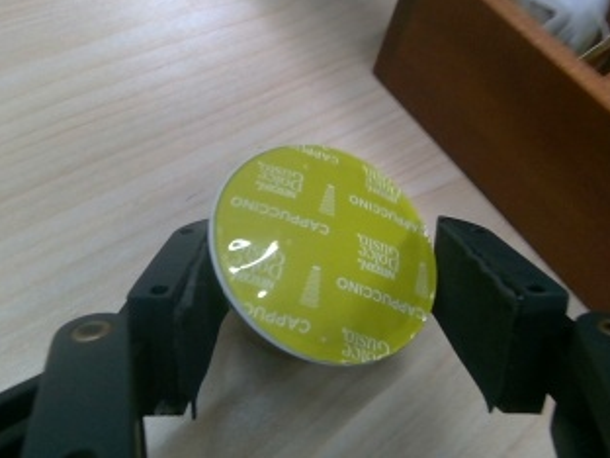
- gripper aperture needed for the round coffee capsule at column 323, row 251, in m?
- 0.049 m
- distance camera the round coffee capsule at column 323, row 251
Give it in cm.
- 8.5 cm
